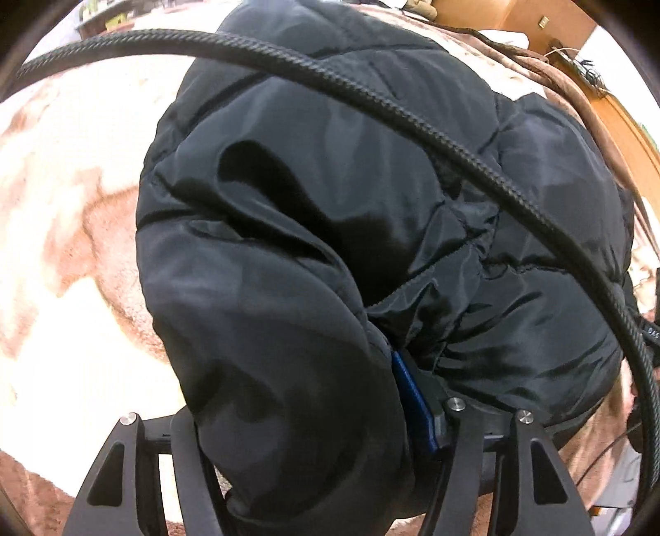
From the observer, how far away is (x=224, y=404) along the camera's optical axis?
0.197 ft

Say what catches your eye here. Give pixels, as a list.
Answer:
- black braided cable [410, 122]
- black padded jacket [330, 206]

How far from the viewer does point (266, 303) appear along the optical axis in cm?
6.3

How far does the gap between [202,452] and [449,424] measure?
77 mm

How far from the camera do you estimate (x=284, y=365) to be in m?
0.06

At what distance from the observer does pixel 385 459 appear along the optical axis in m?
0.07

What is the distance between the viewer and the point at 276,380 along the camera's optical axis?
6.1cm

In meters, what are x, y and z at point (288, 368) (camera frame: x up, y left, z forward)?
(-0.021, 0.010, 0.063)

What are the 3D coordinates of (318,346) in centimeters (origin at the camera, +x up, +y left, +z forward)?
(-1.6, 0.2, 6.6)

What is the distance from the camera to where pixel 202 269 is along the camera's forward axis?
0.201ft

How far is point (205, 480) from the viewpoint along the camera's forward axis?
1.88 inches

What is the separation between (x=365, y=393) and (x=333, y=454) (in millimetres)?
21

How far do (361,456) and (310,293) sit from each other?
2.03 inches

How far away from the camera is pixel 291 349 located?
64 millimetres

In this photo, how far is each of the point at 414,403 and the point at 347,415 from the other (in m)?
0.03
